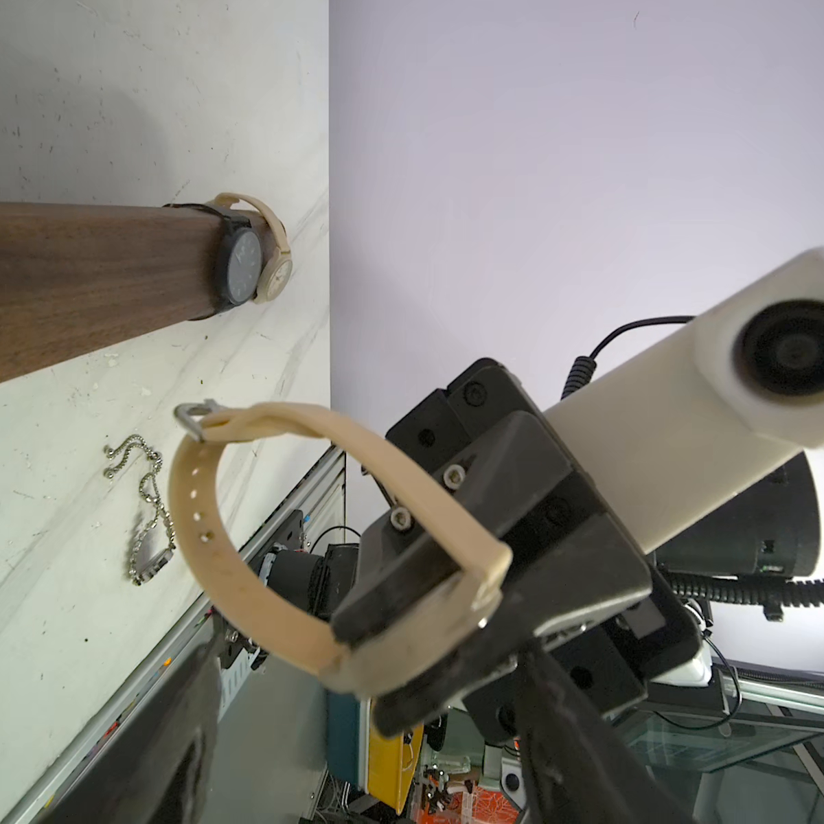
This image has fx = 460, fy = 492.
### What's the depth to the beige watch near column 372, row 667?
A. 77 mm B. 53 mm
A

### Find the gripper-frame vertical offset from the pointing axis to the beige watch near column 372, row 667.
17 mm up

